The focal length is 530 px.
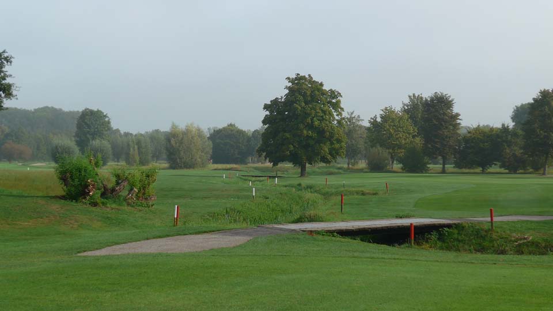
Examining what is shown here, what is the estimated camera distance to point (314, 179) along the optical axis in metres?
64.1

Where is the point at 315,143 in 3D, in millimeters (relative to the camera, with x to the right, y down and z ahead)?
(5436, -1627, 73562)

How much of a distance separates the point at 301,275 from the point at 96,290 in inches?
151

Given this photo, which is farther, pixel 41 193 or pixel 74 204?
pixel 41 193

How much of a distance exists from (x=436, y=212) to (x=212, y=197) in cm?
1744

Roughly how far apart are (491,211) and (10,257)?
1849 centimetres

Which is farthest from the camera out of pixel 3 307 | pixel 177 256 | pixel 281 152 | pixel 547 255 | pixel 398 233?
pixel 281 152

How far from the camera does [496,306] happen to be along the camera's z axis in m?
7.99

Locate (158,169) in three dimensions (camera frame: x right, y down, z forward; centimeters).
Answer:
(-781, 89, 3522)

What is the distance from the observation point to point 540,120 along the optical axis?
7869 cm

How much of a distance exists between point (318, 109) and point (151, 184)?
43799 mm

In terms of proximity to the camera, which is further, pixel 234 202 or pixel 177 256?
pixel 234 202

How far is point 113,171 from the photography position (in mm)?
32062

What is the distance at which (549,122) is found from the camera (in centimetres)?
7744

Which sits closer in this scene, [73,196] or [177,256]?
[177,256]

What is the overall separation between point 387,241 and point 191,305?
16.4 meters

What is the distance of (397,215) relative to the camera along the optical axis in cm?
2761

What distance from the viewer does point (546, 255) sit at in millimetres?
17562

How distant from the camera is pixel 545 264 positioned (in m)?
14.0

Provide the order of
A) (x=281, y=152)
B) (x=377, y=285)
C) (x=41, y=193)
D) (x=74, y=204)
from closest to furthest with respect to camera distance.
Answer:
(x=377, y=285) < (x=74, y=204) < (x=41, y=193) < (x=281, y=152)

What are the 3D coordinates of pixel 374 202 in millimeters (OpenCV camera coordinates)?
(6646, 3195, 36344)

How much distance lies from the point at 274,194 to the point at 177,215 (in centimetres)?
1988

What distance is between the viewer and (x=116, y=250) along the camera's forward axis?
15.2 metres
